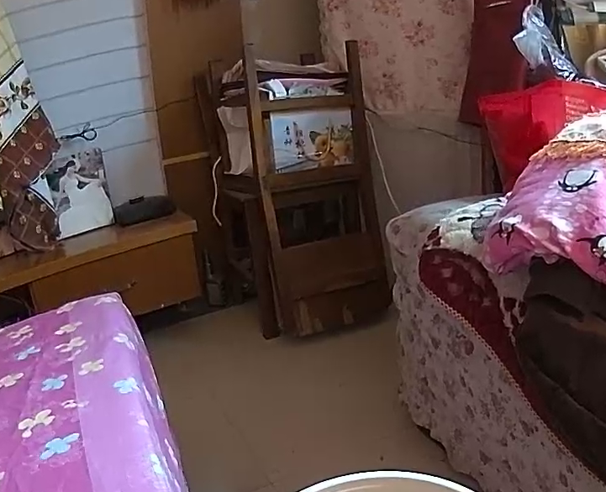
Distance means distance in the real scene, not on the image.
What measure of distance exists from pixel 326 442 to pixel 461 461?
1.054 feet

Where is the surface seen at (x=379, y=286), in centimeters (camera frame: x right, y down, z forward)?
(24.4, 12.9, 165.4)

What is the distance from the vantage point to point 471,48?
150.6 cm

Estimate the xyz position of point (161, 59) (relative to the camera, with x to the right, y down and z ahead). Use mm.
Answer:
(-511, -714, 1782)

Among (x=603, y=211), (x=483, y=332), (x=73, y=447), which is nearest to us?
(x=73, y=447)

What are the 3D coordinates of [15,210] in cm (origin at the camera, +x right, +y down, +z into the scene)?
(-87.3, -16.8, 143.1)

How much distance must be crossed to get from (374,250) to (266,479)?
0.850 metres

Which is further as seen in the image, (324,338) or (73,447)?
(324,338)

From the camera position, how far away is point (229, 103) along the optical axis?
63.96 inches

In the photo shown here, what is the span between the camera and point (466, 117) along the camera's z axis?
1.601 m

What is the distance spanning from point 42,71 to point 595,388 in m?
1.847

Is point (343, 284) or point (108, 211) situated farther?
point (108, 211)

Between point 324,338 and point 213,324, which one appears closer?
point 324,338

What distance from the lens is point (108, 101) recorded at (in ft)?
5.706

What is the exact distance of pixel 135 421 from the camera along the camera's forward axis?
0.474 m

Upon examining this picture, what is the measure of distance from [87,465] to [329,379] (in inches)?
39.47

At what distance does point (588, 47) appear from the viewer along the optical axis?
134.5 centimetres

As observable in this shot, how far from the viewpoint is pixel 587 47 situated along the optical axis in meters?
1.342

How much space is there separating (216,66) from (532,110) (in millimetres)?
1154

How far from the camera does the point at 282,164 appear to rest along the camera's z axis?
1.564 metres

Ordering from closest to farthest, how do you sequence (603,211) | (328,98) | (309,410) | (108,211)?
(603,211) → (309,410) → (328,98) → (108,211)

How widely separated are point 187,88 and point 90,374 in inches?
57.51

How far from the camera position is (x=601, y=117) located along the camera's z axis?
681 millimetres
